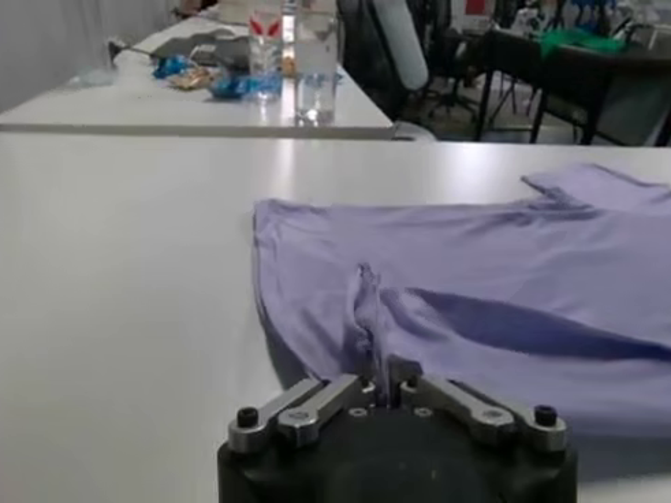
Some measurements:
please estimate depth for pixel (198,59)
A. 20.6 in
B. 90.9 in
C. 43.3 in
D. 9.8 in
C
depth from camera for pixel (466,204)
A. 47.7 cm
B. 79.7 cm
A
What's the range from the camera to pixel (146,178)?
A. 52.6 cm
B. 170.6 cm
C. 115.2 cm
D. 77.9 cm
A
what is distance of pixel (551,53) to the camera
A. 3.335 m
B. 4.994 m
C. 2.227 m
C
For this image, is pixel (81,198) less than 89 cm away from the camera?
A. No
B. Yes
B
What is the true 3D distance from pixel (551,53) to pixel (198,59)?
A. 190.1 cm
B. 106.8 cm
A
